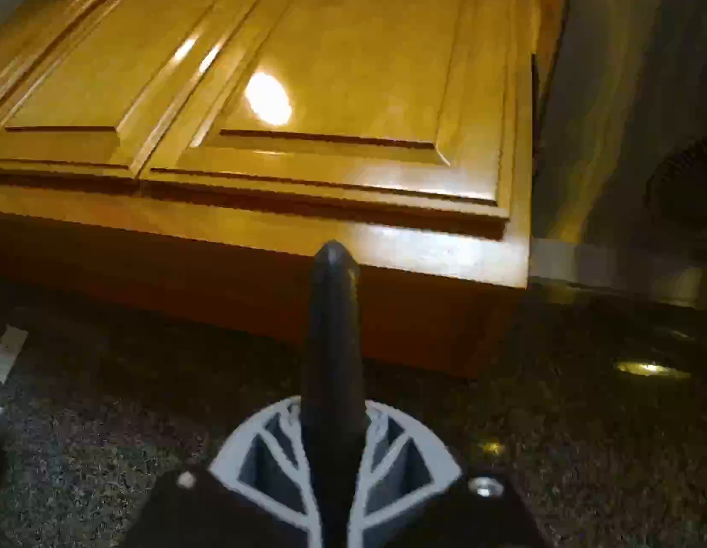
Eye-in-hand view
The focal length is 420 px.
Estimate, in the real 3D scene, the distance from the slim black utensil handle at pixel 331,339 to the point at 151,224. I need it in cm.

Around 41.4 cm

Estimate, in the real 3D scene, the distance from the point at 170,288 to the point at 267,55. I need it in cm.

Around 36.0 cm

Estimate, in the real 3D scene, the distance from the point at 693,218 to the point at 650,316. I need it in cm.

Around 16.3 cm

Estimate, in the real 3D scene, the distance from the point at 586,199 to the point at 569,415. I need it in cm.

Around 29.6 cm

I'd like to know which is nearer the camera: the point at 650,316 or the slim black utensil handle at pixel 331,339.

The slim black utensil handle at pixel 331,339

